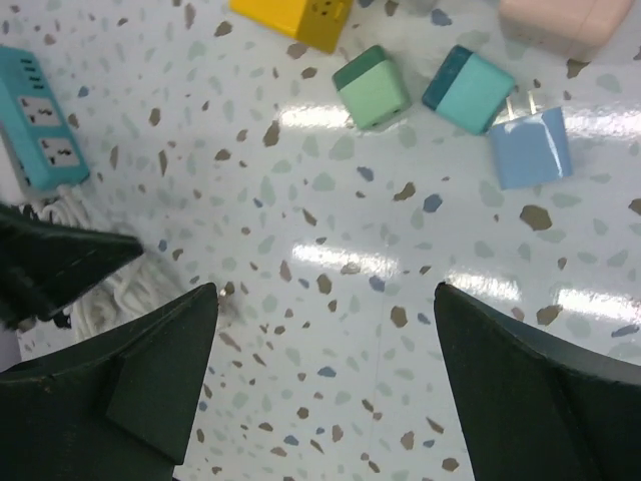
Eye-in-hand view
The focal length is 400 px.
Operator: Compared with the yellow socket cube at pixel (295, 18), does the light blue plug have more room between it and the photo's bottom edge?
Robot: no
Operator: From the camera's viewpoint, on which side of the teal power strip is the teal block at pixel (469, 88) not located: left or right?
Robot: left
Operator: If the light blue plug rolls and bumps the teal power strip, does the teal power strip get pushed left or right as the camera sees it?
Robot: left
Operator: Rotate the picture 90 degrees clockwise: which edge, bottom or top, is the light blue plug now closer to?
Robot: bottom
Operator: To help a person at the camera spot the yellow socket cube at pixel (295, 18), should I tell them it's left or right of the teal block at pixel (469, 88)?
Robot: left
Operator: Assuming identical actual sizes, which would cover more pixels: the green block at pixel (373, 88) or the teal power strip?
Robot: the green block
